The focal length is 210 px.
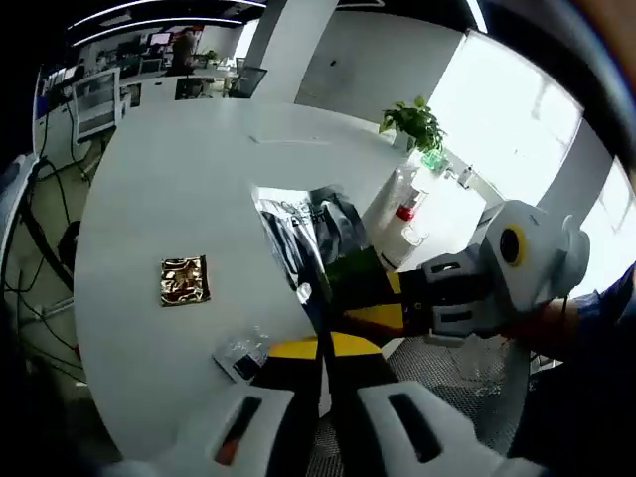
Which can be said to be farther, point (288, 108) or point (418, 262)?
point (288, 108)

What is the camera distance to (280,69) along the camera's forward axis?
2.125 m

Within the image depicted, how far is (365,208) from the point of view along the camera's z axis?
18.43 inches

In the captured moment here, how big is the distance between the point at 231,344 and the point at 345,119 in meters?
1.340

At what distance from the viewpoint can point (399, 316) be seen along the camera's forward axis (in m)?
0.136

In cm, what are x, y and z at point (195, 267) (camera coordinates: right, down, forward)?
(-16.0, 3.7, 22.9)

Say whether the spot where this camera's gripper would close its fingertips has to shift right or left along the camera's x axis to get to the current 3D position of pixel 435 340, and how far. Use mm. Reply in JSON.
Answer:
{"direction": "right", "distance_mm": 84}

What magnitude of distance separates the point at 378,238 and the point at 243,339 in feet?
0.624

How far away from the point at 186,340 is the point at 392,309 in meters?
0.205

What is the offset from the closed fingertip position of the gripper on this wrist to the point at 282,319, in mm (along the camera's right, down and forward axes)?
(-43, 45, 107)

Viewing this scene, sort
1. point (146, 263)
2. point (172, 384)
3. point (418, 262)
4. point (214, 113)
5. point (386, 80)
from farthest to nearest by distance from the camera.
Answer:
point (386, 80) → point (214, 113) → point (418, 262) → point (146, 263) → point (172, 384)

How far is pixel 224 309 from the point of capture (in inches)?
8.36

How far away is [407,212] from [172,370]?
1.069ft

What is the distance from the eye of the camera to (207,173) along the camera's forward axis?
14.25 inches

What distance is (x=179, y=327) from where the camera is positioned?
0.574 feet

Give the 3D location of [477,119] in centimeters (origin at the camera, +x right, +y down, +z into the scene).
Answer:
(177.0, -134.8, 159.4)

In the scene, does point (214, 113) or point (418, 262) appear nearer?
point (418, 262)

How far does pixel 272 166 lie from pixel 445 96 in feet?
8.404

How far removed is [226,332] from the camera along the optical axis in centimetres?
19.5

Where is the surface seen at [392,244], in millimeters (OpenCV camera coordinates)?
(82, 8, 236)

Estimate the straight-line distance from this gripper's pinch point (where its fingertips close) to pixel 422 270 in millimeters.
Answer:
95

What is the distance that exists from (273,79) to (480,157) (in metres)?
2.791

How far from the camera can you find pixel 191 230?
0.868 ft

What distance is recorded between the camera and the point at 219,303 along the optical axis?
0.702ft

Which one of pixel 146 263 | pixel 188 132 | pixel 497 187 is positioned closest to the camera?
pixel 146 263

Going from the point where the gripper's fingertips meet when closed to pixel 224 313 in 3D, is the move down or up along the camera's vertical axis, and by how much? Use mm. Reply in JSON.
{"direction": "down", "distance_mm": 34}

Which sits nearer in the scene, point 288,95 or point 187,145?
point 187,145
